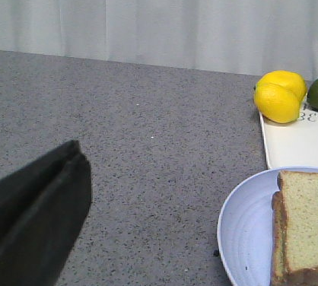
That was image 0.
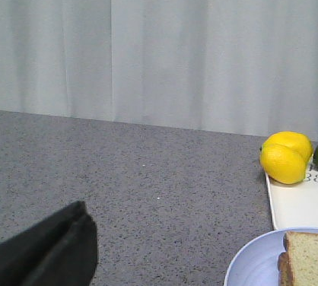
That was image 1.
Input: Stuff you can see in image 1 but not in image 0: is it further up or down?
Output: up
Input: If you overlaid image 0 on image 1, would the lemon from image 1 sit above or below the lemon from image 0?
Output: below
